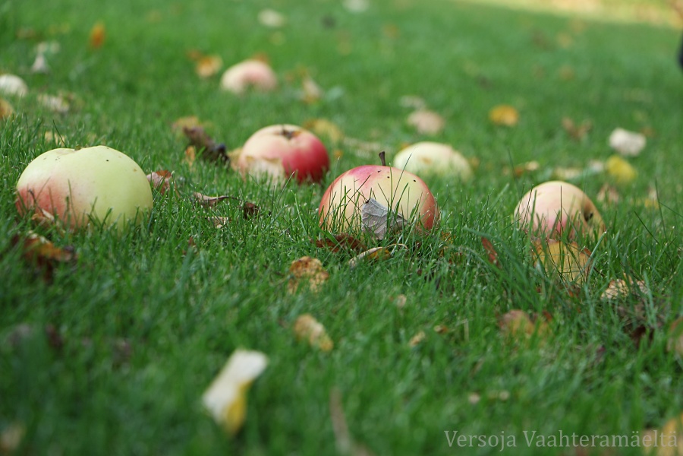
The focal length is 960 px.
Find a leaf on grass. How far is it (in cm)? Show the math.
Position in the image: (234, 388)
Edges: (218, 423), (250, 350)
Size in the image = √((250 - 218)² + (423 - 350)²) = 80 px
Physical size ≈ 3.4 cm
Depth = focal length × physical size / size in the image = 960 × 3.4 / 80 = 40.8 cm
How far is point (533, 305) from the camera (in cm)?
51.8
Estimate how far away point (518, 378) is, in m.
0.461
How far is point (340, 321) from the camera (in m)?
0.482
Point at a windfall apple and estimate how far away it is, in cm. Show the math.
Position in the image: (83, 187)
Edges: (17, 184), (150, 190)
Size in the image = √((150 - 17)² + (190 - 184)²) = 133 px
Physical size ≈ 7.4 cm
Depth = focal length × physical size / size in the image = 960 × 7.4 / 133 = 53.4 cm
